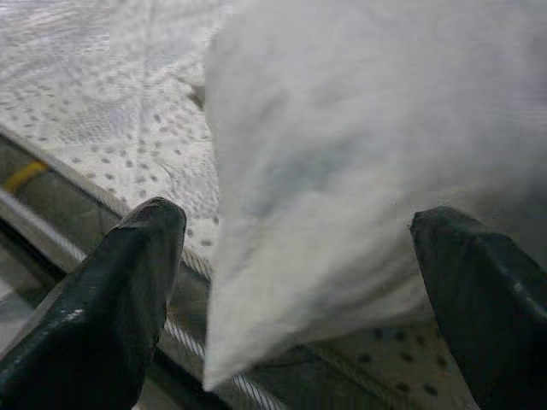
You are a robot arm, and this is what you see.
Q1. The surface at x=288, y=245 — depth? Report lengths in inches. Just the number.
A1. 6.1

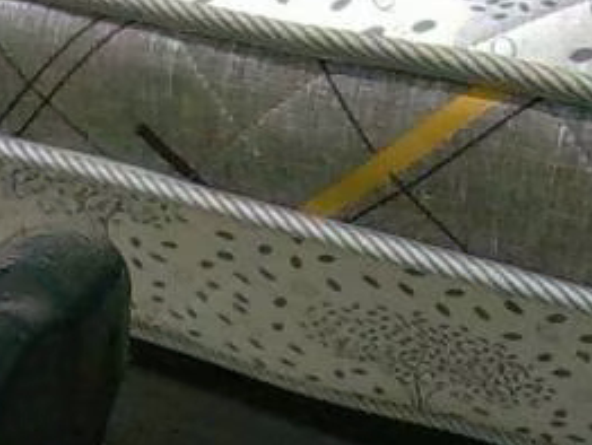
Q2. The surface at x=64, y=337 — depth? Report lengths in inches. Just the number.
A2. 3.1

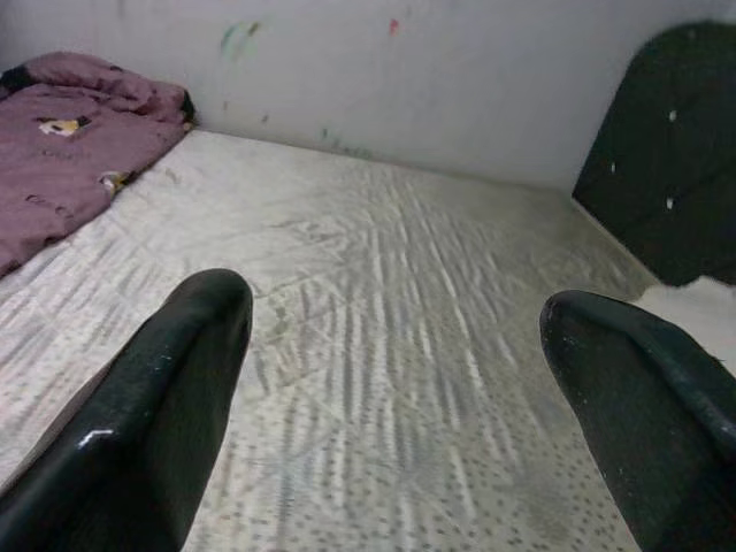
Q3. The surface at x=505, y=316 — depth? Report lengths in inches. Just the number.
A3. 34.0

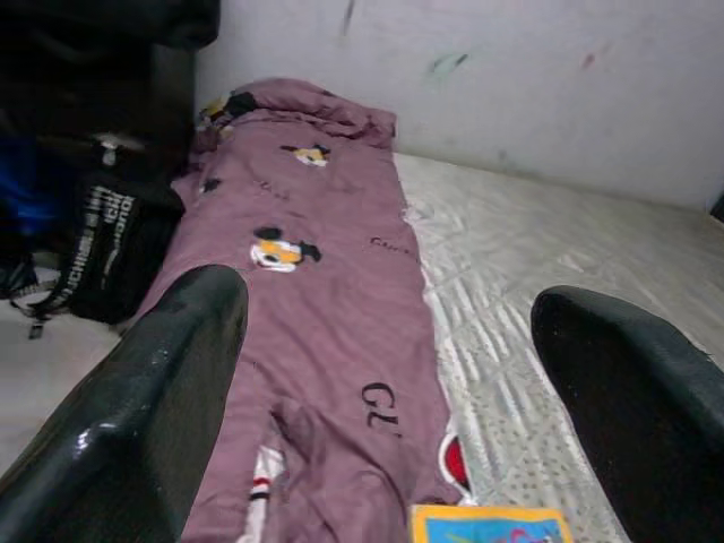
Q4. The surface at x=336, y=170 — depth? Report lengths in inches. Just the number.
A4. 44.5

